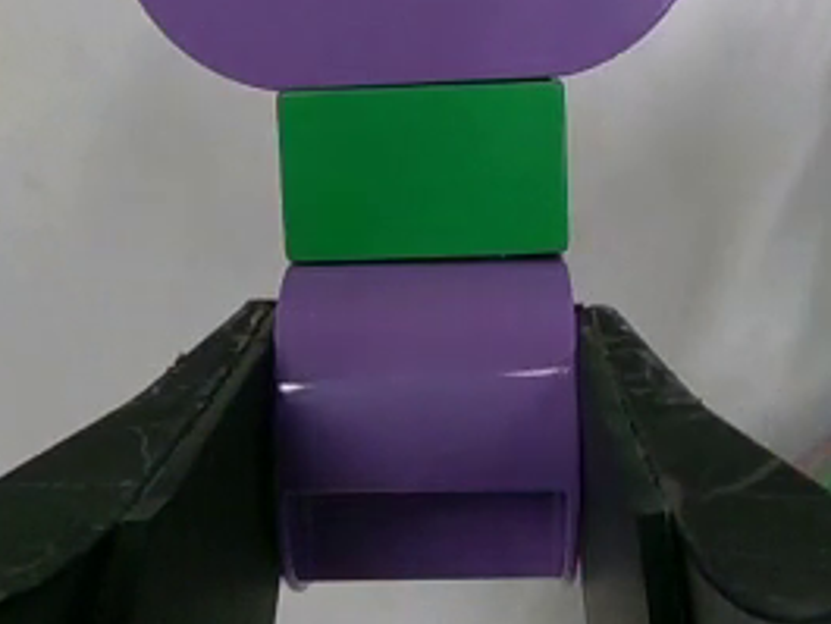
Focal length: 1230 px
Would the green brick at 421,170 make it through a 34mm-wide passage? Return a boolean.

true

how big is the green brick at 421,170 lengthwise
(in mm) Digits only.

31

